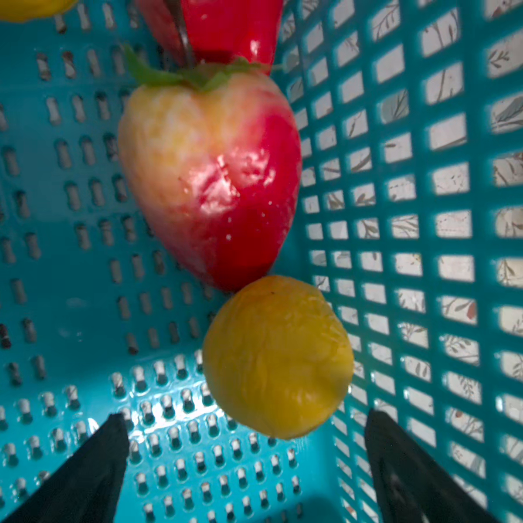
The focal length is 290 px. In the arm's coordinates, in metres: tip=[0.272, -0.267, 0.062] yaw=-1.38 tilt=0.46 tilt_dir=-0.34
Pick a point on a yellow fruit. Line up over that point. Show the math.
Yellow fruit: at (277, 345)
Where the gripper would land: (242, 425)
Offset right in the image ≈ 0.010 m
Offset up in the image ≈ 0.027 m
Image right, in the arm's axes = (cos(yaw), sin(yaw)) = (cos(-1.38), sin(-1.38)) = (0.190, -0.982)
Image up, in the arm's axes = (-sin(yaw), cos(yaw)) = (0.982, 0.190)
Move = offset right · image right + offset up · image up = 0.010 · (0.190, -0.982) + 0.027 · (0.982, 0.190) = (0.028, -0.005) m
Target = tip + move = (0.272, -0.267) + (0.028, -0.005) = (0.300, -0.272) m
Distance to move = √(0.028² + (-0.005)²) = 0.028 m
Lined up already (within 0.02 m)? 0.028 ≥ 0.02, so no
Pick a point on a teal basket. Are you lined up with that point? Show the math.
Teal basket: at (18, 318)
Where the gripper would land: (242, 425)
Offset right in the image ≈ -0.081 m
Offset up in the image ≈ 0.029 m
Image right, in the arm's axes = (cos(yaw), sin(yaw)) = (cos(-1.38), sin(-1.38)) = (0.190, -0.982)
Image up, in the arm's axes = (-sin(yaw), cos(yaw)) = (0.982, 0.190)
Move = offset right · image right + offset up · image up = -0.081 · (0.190, -0.982) + 0.029 · (0.982, 0.190) = (0.013, 0.085) m
Target = tip + move = (0.272, -0.267) + (0.013, 0.085) = (0.285, -0.182) m
Distance to move = √(0.013² + 0.085²) = 0.086 m
Lined up (within 0.02 m)? 0.086 ≥ 0.02, so no
